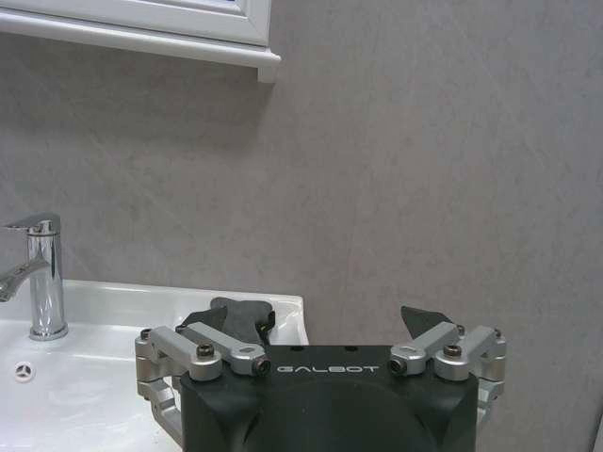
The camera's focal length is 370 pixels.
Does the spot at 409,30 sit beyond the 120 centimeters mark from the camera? No
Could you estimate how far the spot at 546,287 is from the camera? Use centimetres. 71.3 centimeters
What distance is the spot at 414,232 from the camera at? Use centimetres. 67.0 centimeters
